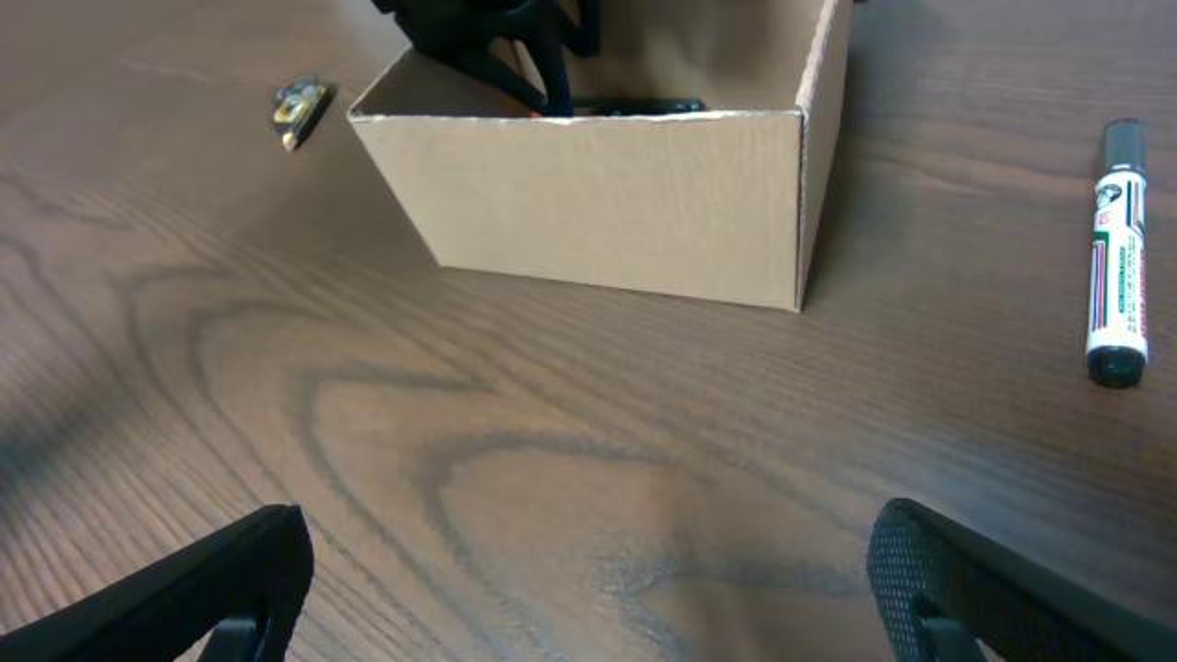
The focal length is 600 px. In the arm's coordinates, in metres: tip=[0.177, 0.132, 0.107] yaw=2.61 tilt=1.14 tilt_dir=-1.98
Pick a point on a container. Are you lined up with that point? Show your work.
Container: at (607, 175)
Where the gripper would land if lowered straight down: below the image
Error right in the image ≈ -0.003 m
Error up in the image ≈ 0.161 m
Image right, in the arm's axes = (cos(yaw), sin(yaw)) = (cos(2.61), sin(2.61)) = (-0.862, 0.507)
Image up, in the arm's axes = (-sin(yaw), cos(yaw)) = (-0.507, -0.862)
Move = error right × image right + error up × image up = -0.003 × (-0.862, 0.507) + 0.161 × (-0.507, -0.862) = (-0.079, -0.140) m
New position = tip + move = (0.177, 0.132) + (-0.079, -0.140) = (0.098, -0.008) m
Length of the move = √((-0.079)² + (-0.140)²) = 0.161 m
Lined up (within 0.02 m)? 0.161 ≥ 0.02, so no
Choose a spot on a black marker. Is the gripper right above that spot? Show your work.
Black marker: at (1111, 249)
Where the gripper would land if lowered straight down: below the image
Error right in the image ≈ 0.176 m
Error up in the image ≈ 0.134 m
Image right, in the arm's axes = (cos(yaw), sin(yaw)) = (cos(2.61), sin(2.61)) = (-0.862, 0.507)
Image up, in the arm's axes = (-sin(yaw), cos(yaw)) = (-0.507, -0.862)
Move = error right × image right + error up × image up = 0.176 × (-0.862, 0.507) + 0.134 × (-0.507, -0.862) = (-0.220, -0.026) m
New position = tip + move = (0.177, 0.132) + (-0.220, -0.026) = (-0.043, 0.106) m
Length of the move = √((-0.220)² + (-0.026)²) = 0.222 m
Lined up (within 0.02 m)? 0.222 ≥ 0.02, so no
